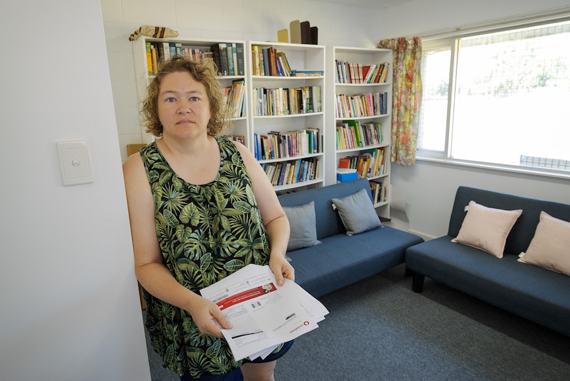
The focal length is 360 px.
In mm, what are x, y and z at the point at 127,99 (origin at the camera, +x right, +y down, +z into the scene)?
(-1215, -698, 2783)

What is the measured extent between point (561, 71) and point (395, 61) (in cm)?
152

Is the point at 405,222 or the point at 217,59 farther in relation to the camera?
the point at 405,222

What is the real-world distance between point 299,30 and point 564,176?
8.42ft

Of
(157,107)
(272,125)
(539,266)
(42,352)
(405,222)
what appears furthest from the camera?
(405,222)

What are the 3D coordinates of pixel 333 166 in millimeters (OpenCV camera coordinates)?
(506, -248, 3764)

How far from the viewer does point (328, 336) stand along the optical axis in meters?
2.45

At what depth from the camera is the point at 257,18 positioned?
10.9 feet

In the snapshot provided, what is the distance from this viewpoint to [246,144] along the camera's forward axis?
3133 mm

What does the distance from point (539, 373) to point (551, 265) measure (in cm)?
75

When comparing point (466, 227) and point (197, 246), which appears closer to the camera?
point (197, 246)

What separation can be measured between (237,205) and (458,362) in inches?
72.9

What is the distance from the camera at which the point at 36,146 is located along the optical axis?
2.79 feet

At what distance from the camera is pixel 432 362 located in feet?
7.15

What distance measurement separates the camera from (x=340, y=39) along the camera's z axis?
3.96 meters

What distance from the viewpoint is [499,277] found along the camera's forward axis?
2432mm

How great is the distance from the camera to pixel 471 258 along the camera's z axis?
8.87ft

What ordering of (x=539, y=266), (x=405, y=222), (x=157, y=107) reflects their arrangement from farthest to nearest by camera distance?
(x=405, y=222) → (x=539, y=266) → (x=157, y=107)

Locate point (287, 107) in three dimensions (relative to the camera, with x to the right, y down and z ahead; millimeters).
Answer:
(28, -791, 3430)

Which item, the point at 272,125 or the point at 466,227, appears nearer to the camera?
the point at 466,227

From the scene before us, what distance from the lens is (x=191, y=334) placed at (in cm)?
107

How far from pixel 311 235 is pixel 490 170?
188cm

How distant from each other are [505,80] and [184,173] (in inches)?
133
